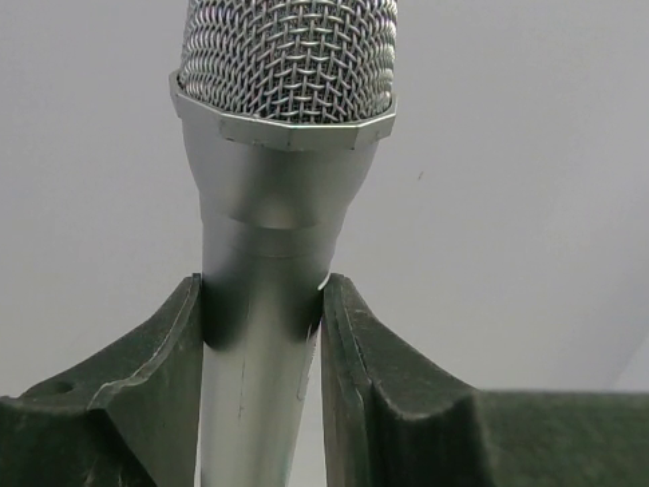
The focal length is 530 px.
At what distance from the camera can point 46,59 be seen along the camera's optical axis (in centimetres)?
22.6

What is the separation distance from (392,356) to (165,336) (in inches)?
1.64

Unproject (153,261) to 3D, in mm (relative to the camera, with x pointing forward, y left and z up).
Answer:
(303, 101, -11)

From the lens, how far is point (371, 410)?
0.06 m

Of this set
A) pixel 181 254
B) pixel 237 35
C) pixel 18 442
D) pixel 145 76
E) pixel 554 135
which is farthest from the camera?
pixel 554 135

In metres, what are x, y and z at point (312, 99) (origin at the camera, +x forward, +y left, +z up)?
(0.095, 0.002, 0.026)

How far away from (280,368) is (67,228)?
18.4cm

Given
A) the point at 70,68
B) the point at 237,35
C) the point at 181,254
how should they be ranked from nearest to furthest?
the point at 237,35, the point at 70,68, the point at 181,254

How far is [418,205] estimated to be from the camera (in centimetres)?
41.8

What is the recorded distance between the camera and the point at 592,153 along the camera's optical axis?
1.752 ft

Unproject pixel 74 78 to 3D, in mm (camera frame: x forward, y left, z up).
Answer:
(236, 117, 78)

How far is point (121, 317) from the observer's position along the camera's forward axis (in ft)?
1.01

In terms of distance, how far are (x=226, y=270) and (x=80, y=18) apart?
0.18m

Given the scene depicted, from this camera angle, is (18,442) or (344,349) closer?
(18,442)

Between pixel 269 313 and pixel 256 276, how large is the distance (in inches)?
0.45

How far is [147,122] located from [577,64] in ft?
1.24

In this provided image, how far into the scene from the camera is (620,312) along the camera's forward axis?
0.76 m

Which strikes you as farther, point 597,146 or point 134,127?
point 597,146

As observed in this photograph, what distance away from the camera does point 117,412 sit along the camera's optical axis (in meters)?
0.06

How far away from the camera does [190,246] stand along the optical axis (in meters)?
0.31

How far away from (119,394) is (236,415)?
8.1cm

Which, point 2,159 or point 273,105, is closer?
point 273,105

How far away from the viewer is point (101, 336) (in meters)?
0.30
